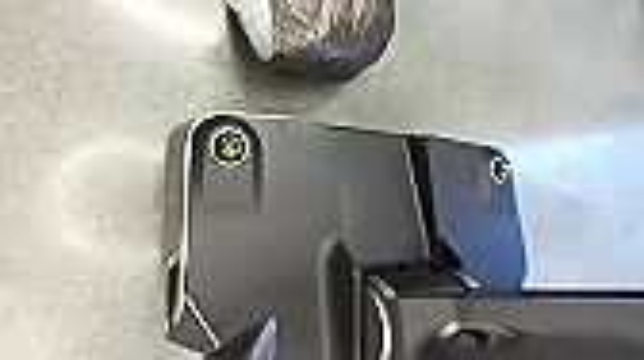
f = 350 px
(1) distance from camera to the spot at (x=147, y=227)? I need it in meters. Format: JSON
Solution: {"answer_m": 0.703}
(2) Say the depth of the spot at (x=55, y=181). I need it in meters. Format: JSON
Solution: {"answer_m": 0.653}
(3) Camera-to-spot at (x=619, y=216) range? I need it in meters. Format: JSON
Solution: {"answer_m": 1.454}
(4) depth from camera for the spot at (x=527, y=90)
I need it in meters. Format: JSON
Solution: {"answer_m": 1.247}
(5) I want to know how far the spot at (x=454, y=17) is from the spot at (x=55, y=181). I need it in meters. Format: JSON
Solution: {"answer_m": 1.161}
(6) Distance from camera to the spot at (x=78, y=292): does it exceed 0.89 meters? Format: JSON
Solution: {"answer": false}
